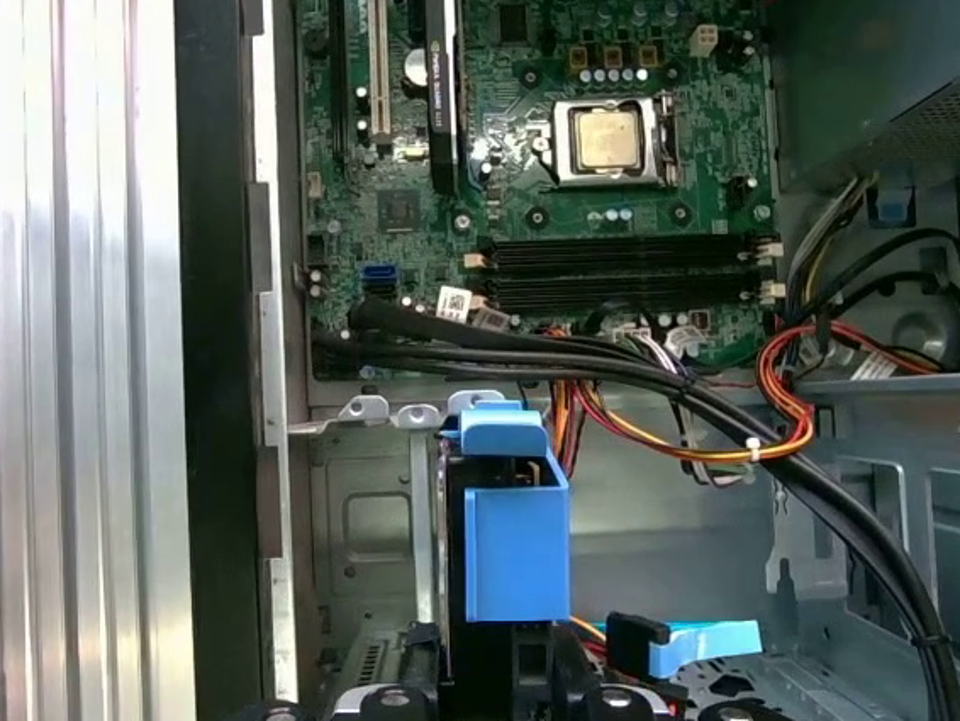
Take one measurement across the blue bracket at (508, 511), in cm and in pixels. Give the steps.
Real size ≈ 1.9 cm
Edge pixels: (465, 513), (568, 509)
Size in the image = √((568 - 465)² + (513 - 509)²) = 103 px
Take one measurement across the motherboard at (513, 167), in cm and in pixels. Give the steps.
Real size ≈ 24.4 cm
Edge pixels: (304, 167), (770, 167)
Size in the image = 770 - 304 = 466 px
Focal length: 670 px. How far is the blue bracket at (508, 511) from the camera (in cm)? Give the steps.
Depth = focal length × real size / size in the image = 670 × 1.9 / 103 = 12.4 cm
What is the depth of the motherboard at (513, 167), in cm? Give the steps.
Depth = focal length × real size / size in the image = 670 × 24.4 / 466 = 35.1 cm
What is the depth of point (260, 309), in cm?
19.2
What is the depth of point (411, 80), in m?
0.342
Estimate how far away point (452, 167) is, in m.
0.286
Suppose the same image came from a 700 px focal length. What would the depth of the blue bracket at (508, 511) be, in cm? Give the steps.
Depth = focal length × real size / size in the image = 700 × 1.9 / 103 = 12.9 cm
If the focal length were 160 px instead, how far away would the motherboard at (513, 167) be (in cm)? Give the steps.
Depth = focal length × real size / size in the image = 160 × 24.4 / 466 = 8.4 cm
